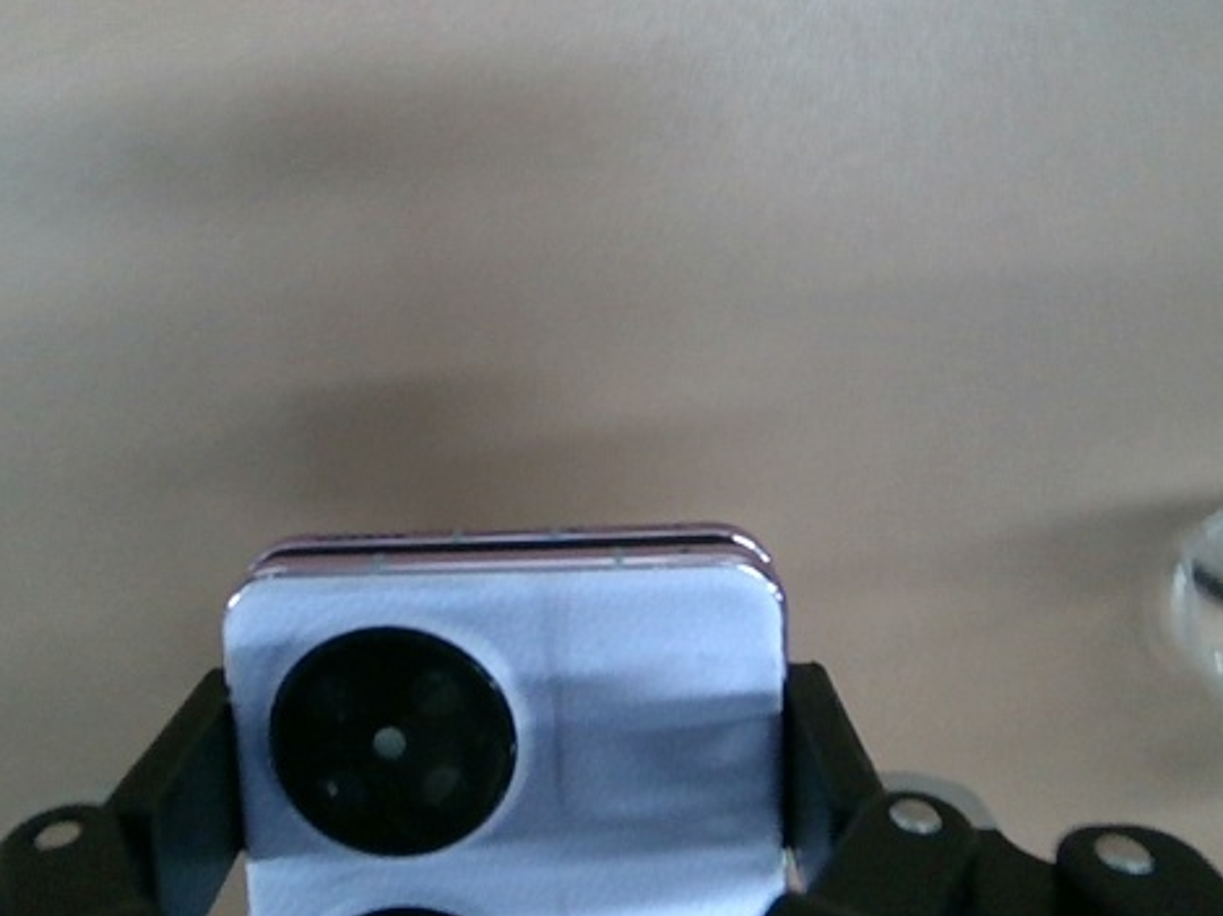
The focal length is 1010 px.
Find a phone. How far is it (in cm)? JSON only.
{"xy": [506, 727], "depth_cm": 12.9}
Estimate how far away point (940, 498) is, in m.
0.283
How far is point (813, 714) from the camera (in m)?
0.133
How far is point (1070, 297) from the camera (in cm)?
27.0
